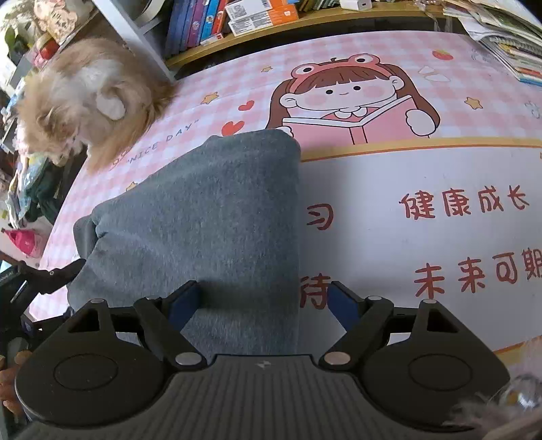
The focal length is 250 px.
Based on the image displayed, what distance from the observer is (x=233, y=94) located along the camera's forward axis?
361mm

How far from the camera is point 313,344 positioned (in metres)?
0.162

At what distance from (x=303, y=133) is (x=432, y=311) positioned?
233 mm

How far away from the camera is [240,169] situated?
0.136 metres

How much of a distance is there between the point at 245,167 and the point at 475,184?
0.199 meters

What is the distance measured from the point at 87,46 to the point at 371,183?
574 millimetres

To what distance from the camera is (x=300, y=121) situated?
27.5cm

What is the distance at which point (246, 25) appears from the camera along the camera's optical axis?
401 millimetres

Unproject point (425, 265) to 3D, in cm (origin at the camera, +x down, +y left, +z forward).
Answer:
(2.9, -11.8, 15.6)

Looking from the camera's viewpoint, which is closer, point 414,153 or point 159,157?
point 414,153

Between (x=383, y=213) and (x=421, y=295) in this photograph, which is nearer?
(x=421, y=295)

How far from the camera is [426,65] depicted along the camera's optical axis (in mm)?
254

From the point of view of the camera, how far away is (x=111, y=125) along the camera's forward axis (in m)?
0.413

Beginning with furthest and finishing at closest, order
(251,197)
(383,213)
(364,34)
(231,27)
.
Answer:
(231,27)
(364,34)
(383,213)
(251,197)

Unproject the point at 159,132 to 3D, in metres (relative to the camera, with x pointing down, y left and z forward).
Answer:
(-0.163, 0.182, 0.393)

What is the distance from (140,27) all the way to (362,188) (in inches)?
23.21

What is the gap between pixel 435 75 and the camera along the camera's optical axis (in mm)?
239

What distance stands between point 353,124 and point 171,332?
0.258 meters

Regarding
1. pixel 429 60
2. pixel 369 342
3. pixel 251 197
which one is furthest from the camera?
pixel 429 60

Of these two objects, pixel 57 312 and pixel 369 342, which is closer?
pixel 369 342

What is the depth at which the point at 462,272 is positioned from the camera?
0.463 feet

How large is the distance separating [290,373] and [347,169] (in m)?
0.202

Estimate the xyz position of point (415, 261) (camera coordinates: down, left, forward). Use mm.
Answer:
(26, -111, 160)
